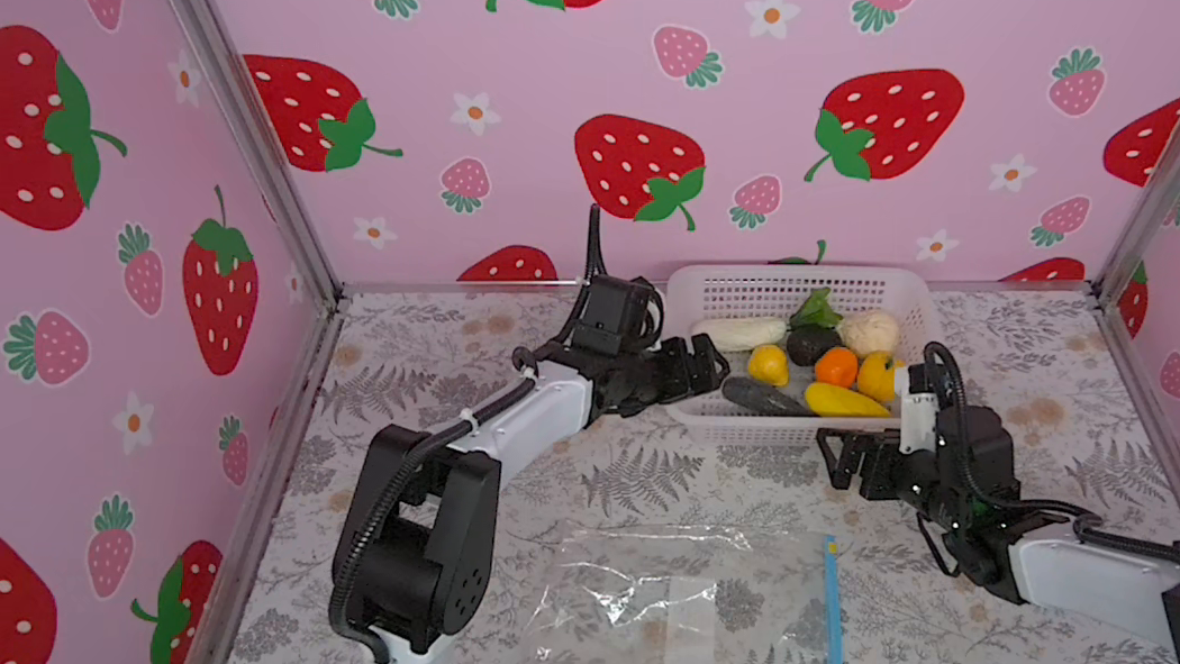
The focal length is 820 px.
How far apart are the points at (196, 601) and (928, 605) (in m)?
0.845
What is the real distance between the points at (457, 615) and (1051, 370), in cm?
90.5
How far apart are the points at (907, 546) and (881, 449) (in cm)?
20.7
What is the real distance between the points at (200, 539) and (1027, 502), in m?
0.903
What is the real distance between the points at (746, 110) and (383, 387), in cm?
61.3
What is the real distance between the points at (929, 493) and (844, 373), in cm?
30.9
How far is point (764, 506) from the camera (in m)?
1.010
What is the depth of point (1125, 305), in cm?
125.9
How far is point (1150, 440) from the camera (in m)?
1.076
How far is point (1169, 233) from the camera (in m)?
1.143
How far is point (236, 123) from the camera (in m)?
1.015
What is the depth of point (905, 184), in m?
1.139
